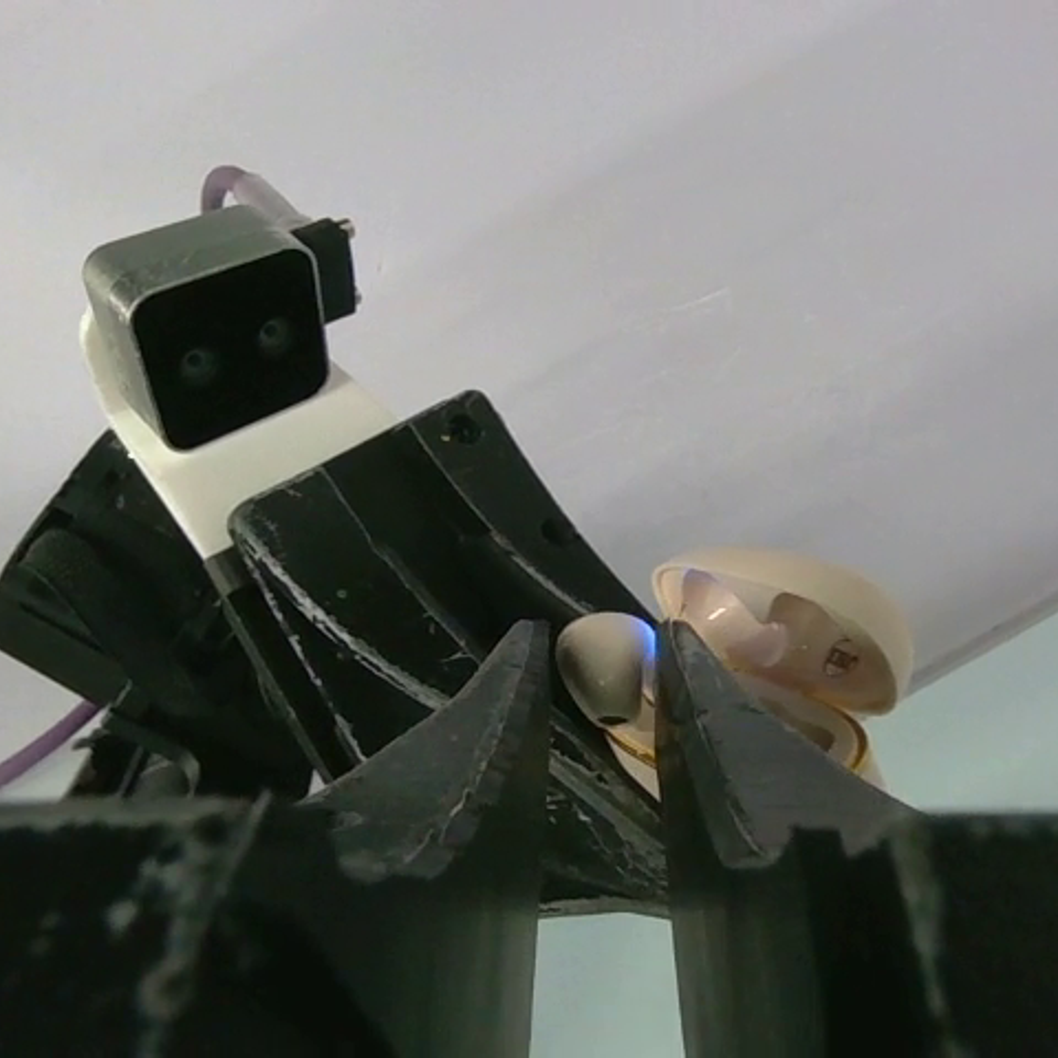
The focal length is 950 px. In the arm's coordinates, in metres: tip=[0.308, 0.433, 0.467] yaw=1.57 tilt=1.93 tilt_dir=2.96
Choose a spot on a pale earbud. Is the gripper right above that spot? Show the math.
Pale earbud: pixel (609, 640)
Where the gripper would land: (619, 669)
Offset right in the picture: about -0.001 m
Offset up in the picture: about 0.006 m
Picture right, in the arm's axes = (cos(yaw), sin(yaw)) = (cos(1.57), sin(1.57)) = (0.001, 1.000)
Picture up, in the arm's axes = (-sin(yaw), cos(yaw)) = (-1.000, 0.001)
Move = offset right * picture right + offset up * picture up = -0.001 * (0.001, 1.000) + 0.006 * (-1.000, 0.001) = (-0.006, -0.001) m
New position = tip + move = (0.308, 0.433) + (-0.006, -0.001) = (0.302, 0.432) m
Distance to move = sqrt((-0.006)^2 + (-0.001)^2) = 0.006 m
Lined up (within 0.02 m)? 0.006 < 0.02, so yes
